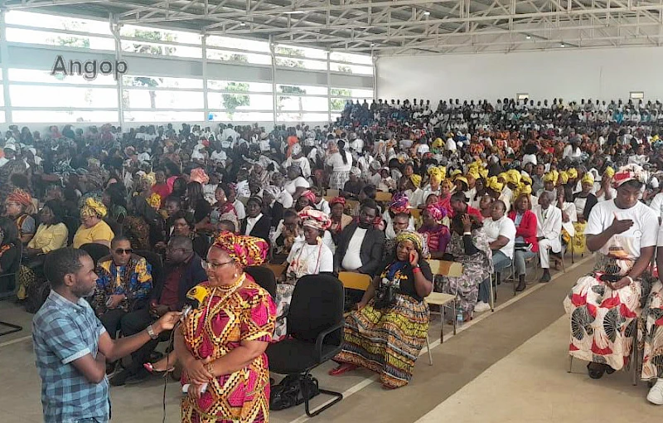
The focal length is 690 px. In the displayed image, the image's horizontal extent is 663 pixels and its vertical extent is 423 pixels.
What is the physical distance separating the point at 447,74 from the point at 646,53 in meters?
7.79

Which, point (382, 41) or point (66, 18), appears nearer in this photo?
point (66, 18)

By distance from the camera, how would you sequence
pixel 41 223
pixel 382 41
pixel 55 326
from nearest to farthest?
pixel 55 326
pixel 41 223
pixel 382 41

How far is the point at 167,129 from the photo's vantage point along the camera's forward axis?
18.5 meters

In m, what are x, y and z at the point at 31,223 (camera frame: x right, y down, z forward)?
(-3.19, 0.13, 7.30)

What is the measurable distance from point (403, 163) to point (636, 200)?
306 inches

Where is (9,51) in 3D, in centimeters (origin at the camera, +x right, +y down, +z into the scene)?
(-761, -379, 1622)

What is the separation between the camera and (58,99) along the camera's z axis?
1756 cm

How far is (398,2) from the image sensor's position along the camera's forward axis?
14.5 m

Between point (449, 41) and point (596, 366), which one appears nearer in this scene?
point (596, 366)

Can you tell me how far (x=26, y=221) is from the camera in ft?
23.9

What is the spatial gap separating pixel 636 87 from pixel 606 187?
19.4 meters

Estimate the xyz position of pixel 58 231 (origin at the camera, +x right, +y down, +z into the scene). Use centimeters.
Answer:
(-279, 21, 701)

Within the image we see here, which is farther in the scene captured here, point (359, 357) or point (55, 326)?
point (359, 357)

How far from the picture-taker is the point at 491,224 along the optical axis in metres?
7.20

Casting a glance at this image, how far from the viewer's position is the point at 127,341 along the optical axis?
112 inches

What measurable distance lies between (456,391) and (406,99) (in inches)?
1040

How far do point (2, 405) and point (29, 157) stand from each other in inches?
299

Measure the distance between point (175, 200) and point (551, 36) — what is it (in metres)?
22.2

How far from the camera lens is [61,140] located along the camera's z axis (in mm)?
14492

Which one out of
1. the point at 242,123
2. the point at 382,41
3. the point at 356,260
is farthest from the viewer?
the point at 382,41

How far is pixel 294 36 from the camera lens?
80.9ft

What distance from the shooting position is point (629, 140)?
16.6 metres
